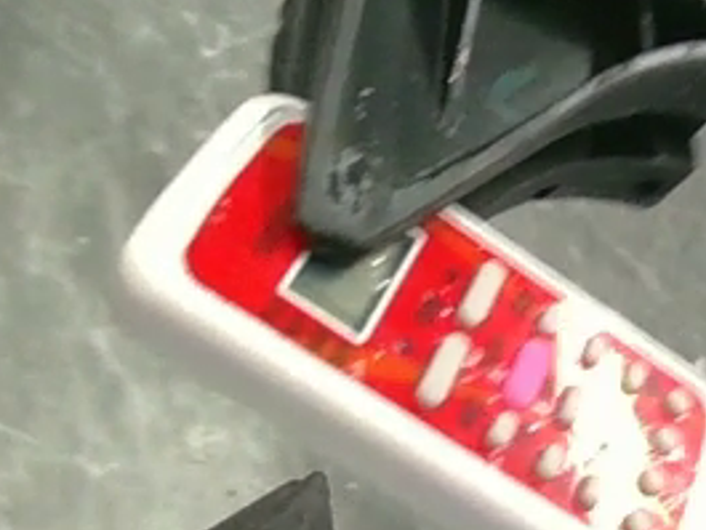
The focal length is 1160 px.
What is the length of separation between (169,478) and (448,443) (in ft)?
0.941

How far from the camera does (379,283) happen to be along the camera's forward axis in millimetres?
198

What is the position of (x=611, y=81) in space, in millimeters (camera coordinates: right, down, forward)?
(51, -36, 225)

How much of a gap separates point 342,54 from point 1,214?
29.5cm

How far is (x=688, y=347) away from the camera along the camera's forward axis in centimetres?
66.1

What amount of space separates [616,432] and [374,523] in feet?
1.003

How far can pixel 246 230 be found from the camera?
194 millimetres

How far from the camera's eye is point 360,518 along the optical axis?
1.609ft

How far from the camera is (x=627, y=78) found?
22.7 cm

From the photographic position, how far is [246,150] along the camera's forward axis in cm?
20.3

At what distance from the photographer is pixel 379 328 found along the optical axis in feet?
0.632

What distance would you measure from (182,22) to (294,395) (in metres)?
0.411

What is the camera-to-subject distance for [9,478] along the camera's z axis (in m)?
0.426

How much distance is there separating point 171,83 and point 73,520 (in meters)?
0.207

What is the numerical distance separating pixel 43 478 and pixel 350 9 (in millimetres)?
274

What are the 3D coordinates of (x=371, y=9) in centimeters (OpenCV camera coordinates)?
(0.5, -4.6, 22.0)

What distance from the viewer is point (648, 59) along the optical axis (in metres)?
0.229

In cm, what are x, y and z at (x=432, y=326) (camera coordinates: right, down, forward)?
(1.4, 1.0, 19.7)
